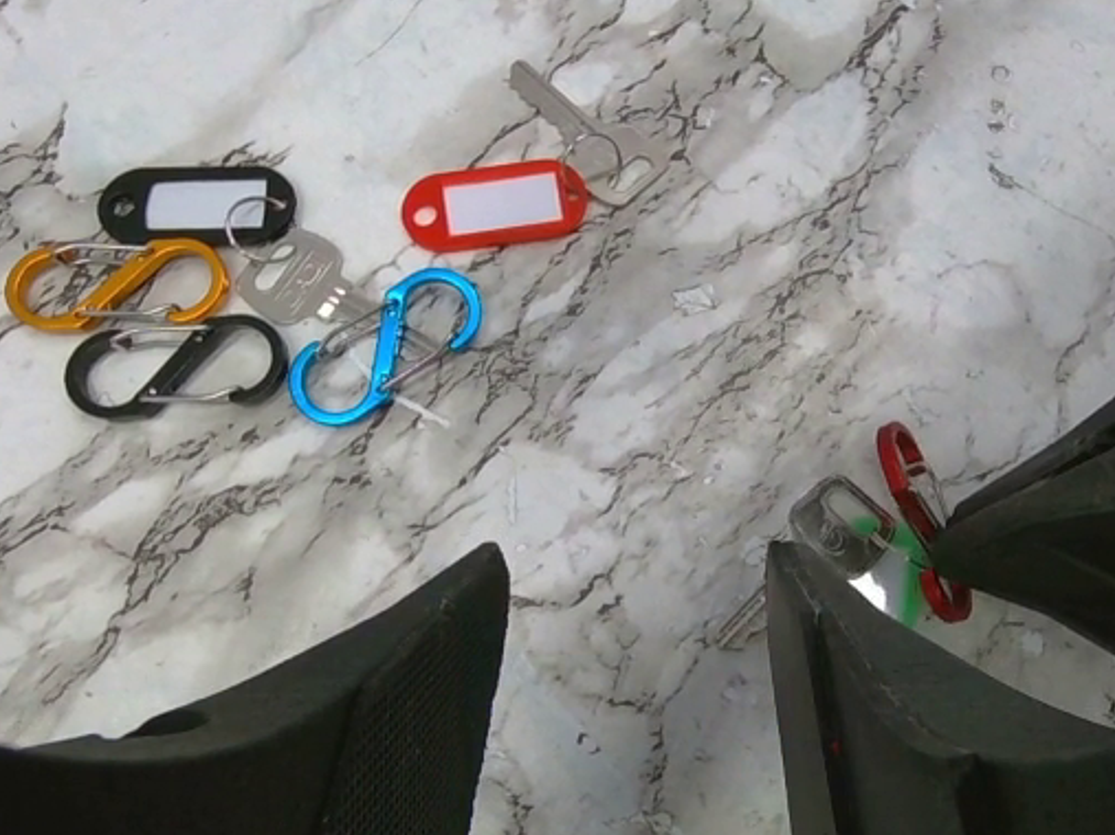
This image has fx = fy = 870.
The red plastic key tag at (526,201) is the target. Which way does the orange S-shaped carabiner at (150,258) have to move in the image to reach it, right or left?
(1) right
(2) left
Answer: (1) right
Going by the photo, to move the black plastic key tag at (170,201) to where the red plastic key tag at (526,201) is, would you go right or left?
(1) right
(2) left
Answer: (1) right
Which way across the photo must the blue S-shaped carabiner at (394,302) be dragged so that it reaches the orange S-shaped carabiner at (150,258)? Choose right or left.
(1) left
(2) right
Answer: (1) left
